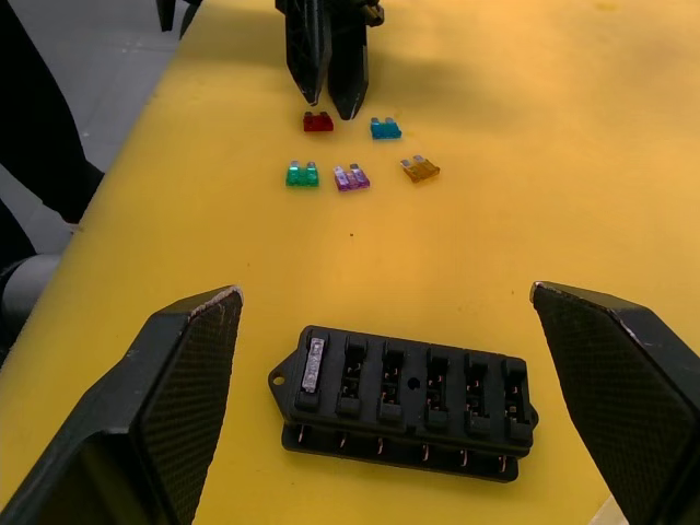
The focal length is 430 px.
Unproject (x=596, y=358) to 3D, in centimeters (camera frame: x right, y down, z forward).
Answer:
(4.5, 1.7, 7.8)

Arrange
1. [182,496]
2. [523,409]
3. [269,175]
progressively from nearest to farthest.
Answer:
1. [182,496]
2. [523,409]
3. [269,175]

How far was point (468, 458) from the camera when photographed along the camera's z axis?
172 millimetres

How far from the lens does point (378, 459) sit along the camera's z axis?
17.2 cm

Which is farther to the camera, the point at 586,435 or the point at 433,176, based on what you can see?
the point at 433,176

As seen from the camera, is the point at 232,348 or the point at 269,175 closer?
the point at 232,348

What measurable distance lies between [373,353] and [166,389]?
0.412ft

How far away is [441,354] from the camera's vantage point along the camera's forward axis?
178mm

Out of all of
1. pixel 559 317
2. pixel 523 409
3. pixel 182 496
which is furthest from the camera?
pixel 523 409

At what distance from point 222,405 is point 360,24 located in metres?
0.292

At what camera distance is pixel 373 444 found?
0.173 m

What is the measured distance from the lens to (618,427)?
7.2 centimetres

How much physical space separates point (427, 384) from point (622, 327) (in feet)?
0.375

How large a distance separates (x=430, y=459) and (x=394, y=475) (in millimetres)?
19

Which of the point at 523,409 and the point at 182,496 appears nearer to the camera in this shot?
the point at 182,496

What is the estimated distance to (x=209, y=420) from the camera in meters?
0.080

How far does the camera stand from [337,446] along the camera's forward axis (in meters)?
0.172

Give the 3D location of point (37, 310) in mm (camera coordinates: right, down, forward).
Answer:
(-163, 25, 219)

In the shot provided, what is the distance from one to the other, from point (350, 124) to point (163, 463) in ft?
0.889

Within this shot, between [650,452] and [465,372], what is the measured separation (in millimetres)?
115

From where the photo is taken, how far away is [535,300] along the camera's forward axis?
4.17 inches

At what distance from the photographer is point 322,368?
6.87 inches

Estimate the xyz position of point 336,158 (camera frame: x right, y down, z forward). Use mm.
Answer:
(-10, -69, 282)
